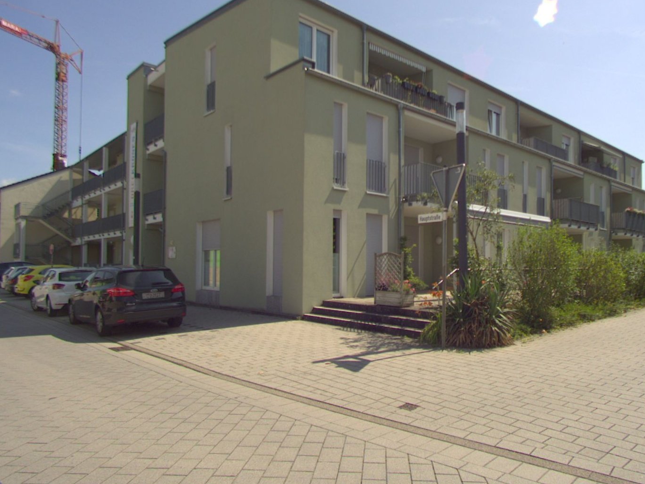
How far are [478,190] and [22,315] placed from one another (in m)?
15.2

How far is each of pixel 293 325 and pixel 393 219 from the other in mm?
4714

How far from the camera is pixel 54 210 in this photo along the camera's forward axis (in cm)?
4171

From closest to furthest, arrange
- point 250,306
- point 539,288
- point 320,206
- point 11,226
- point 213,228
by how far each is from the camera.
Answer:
point 539,288, point 320,206, point 250,306, point 213,228, point 11,226

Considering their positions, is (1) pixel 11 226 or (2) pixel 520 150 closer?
(2) pixel 520 150

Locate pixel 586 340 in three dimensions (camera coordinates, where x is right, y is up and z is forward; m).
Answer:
(5.05, -1.84, 8.63)

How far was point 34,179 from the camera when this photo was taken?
1613 inches

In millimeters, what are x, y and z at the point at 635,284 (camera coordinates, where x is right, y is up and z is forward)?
(9289, -1213, 13267)

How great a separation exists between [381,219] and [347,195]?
162 cm

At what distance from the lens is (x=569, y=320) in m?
10.1

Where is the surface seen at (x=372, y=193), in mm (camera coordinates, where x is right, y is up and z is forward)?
(1480, 1377, 13922)

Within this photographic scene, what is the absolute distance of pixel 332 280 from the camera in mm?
12655

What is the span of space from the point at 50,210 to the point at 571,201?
39896 millimetres

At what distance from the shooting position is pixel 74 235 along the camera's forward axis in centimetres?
4253

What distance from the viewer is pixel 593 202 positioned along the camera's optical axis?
78.8 feet

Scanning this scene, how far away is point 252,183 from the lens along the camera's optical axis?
14.2 m

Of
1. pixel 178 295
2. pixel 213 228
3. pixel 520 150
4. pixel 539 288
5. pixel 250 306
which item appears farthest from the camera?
pixel 520 150

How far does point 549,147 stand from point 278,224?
16.1 m

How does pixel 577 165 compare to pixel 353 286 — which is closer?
pixel 353 286

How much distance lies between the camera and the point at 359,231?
1327 cm

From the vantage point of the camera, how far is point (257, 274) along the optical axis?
45.2 ft

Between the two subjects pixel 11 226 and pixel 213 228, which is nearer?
pixel 213 228

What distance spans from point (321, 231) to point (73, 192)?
34550mm
